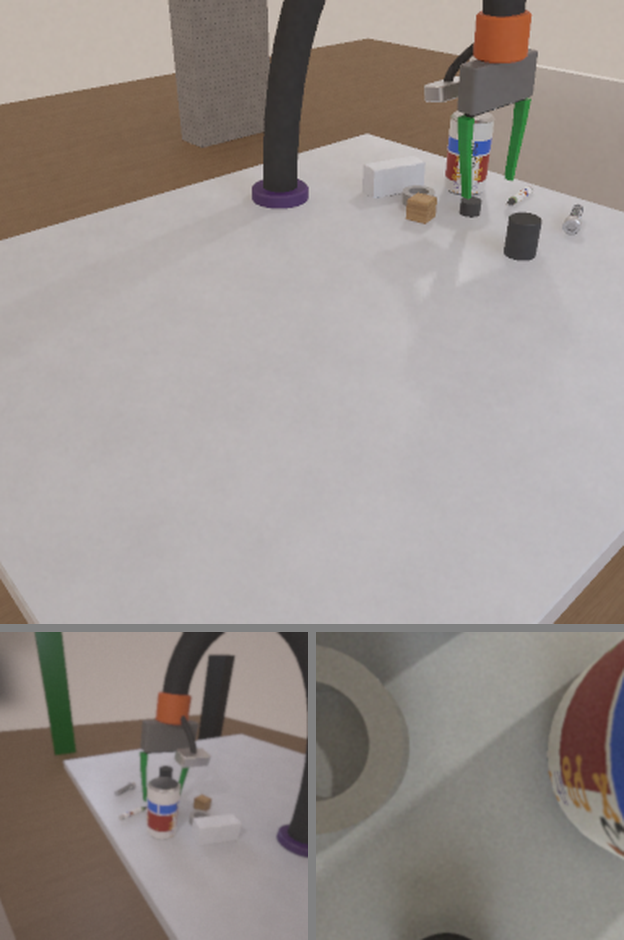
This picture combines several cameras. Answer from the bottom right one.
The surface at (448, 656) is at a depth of 153 millimetres.
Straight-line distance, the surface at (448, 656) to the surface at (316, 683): 40 millimetres.
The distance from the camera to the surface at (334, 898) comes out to 156 millimetres.
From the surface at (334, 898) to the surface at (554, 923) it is 73 millimetres.
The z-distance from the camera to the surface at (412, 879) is 156 millimetres.
